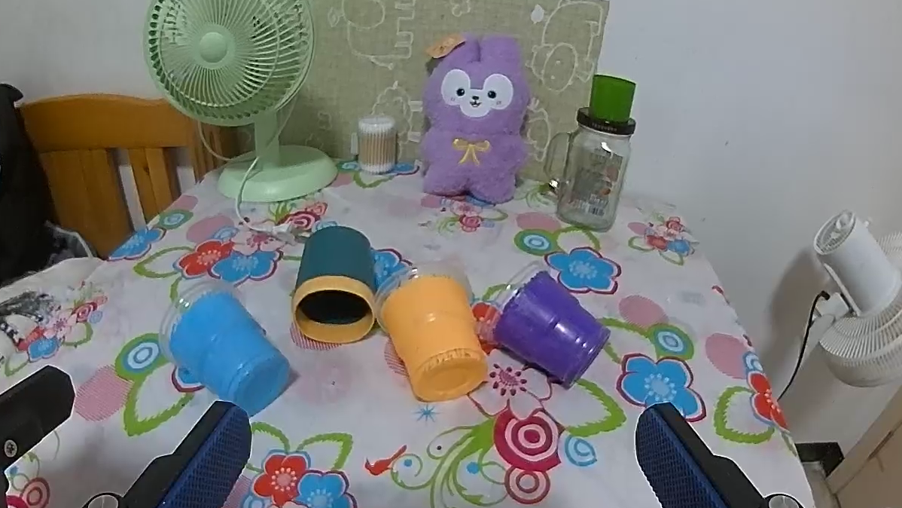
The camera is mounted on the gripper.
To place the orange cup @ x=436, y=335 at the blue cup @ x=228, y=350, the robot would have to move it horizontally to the left in the image.
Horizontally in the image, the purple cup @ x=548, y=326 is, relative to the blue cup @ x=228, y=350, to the right.
